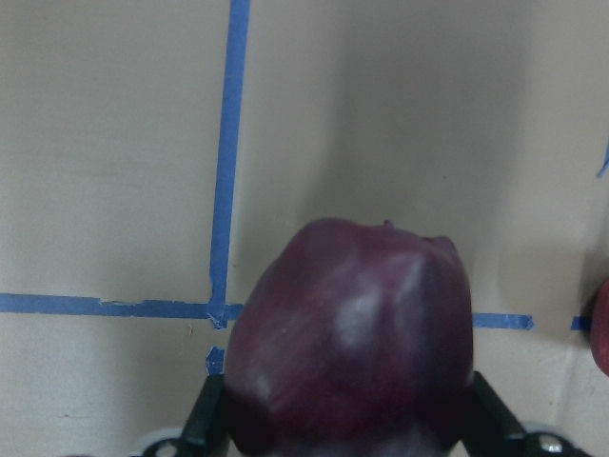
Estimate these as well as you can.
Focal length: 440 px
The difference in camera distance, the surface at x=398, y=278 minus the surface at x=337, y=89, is -119 mm.
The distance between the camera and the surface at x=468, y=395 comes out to 137 mm.
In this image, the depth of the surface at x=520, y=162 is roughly 272 mm.
